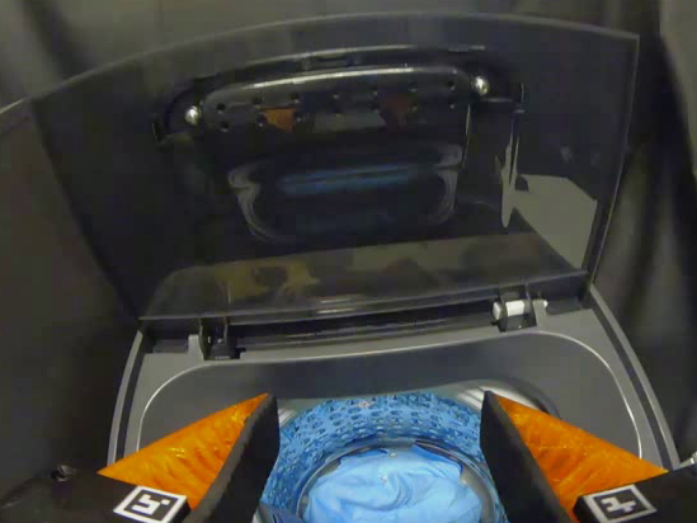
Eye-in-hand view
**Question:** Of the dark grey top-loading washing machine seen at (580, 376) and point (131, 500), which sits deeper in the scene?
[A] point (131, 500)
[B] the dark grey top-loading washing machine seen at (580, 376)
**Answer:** B

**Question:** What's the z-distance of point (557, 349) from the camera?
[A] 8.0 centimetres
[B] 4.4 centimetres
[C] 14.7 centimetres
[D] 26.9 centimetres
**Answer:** D

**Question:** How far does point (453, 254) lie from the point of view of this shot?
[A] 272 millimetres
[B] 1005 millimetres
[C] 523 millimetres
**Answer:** A

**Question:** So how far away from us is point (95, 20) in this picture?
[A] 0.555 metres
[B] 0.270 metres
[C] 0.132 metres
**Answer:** A

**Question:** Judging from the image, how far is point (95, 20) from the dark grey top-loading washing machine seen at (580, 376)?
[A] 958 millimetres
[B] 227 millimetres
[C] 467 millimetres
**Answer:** A

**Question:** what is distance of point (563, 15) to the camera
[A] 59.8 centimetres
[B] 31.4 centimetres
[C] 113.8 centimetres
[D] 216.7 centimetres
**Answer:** A

